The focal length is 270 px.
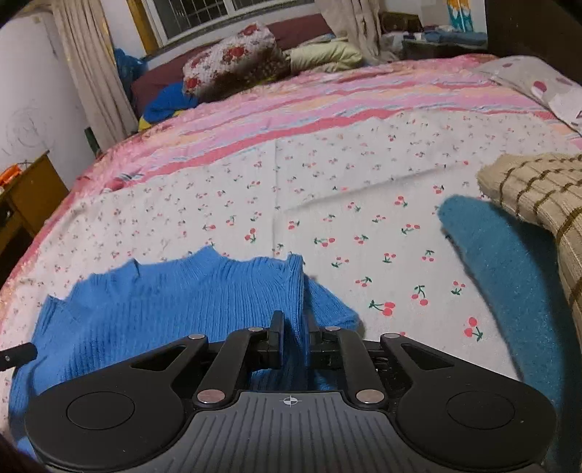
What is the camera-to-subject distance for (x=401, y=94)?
0.48m

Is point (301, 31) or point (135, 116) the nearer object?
point (301, 31)

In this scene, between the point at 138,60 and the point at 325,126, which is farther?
the point at 138,60

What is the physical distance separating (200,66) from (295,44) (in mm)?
658

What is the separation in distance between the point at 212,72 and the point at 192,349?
1579 mm

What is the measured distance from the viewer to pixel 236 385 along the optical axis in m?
0.06

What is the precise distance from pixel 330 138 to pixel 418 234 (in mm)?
237

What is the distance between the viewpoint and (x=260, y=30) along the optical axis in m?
1.12

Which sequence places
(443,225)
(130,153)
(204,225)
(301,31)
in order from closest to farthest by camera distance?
(443,225), (204,225), (130,153), (301,31)

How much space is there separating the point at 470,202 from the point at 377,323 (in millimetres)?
121

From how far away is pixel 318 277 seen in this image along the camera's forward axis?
0.705ft

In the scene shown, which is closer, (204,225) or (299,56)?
(204,225)

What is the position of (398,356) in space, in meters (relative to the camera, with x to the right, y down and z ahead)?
(0.031, 0.031, 0.071)

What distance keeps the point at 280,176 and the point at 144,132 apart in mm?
910

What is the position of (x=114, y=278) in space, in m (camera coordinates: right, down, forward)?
(-0.206, 0.032, 0.266)

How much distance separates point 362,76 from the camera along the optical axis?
2.095 ft

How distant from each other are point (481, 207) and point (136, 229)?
42.5 cm

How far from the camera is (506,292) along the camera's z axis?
12.7 cm

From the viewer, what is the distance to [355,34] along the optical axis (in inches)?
53.38

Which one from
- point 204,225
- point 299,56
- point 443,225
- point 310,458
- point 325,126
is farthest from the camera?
point 299,56

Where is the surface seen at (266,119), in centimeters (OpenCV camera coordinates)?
(-5.4, -28.4, 53.6)

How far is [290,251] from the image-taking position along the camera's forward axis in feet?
0.80

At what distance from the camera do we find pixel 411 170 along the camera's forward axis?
0.28 meters
